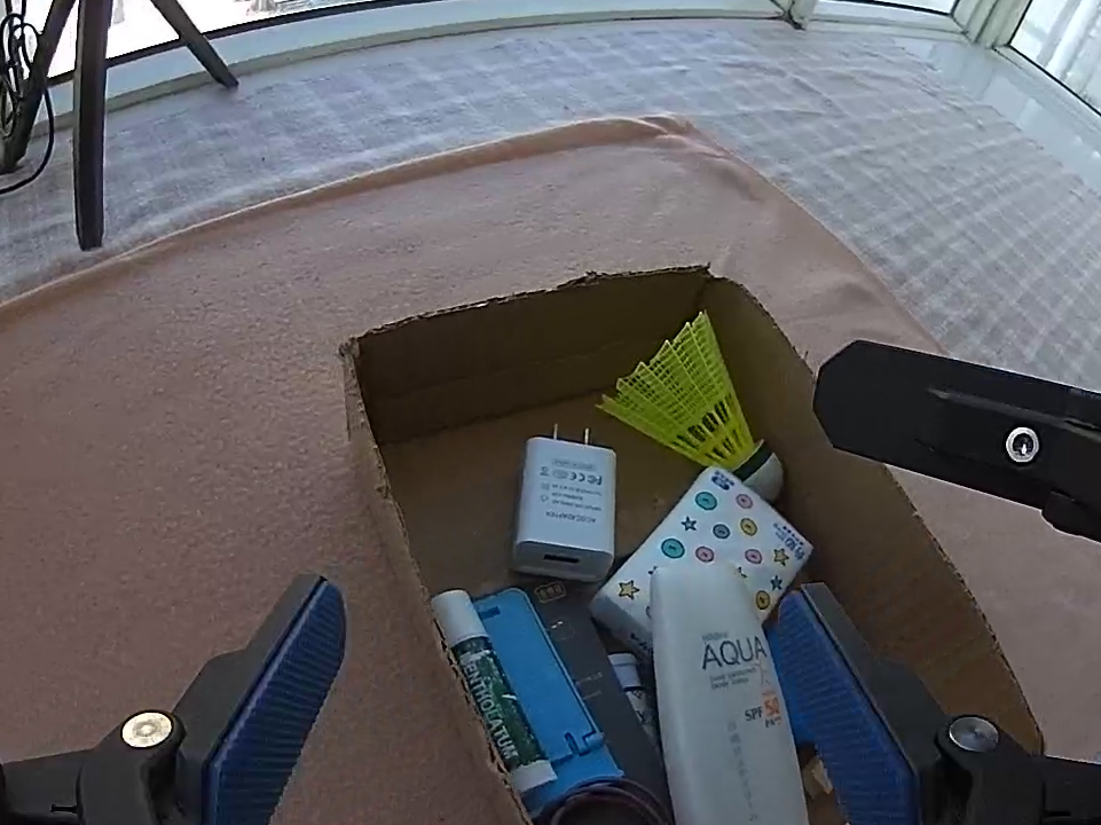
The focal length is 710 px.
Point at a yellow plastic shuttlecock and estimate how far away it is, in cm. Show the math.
Pixel: (675, 397)
Edges: (652, 359), (767, 498)
Span in the image = √((767 - 652)² + (498 - 359)²) = 180 px
True span ≈ 7.4 cm
Depth = focal length × true span / span in the image = 710 × 7.4 / 180 = 29.2 cm
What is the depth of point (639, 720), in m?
0.218
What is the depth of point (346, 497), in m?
0.268
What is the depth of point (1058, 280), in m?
0.542
